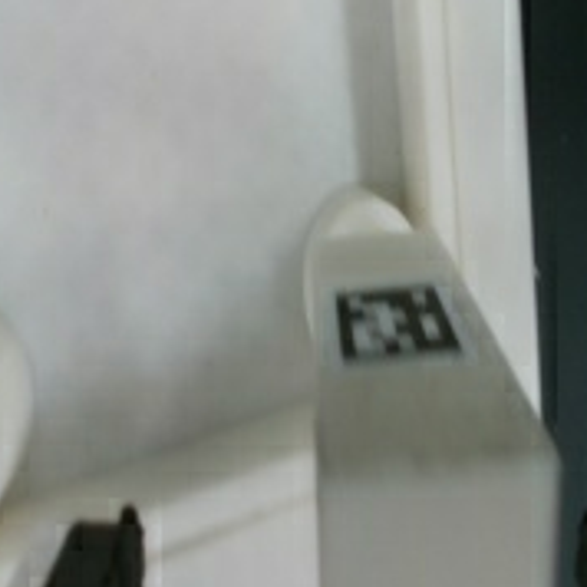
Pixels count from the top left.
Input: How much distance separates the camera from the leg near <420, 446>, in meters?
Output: Estimated at 0.072 meters.
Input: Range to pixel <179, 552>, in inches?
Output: Pixel <179, 552> sits about 5.6 inches away.
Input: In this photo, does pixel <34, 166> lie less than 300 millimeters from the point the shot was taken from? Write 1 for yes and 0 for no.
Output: 1
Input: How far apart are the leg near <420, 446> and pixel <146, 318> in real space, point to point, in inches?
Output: It's about 4.3 inches.
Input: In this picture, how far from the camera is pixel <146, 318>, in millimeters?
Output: 160 millimeters or so.
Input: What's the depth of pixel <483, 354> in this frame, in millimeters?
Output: Depth: 86 millimeters.
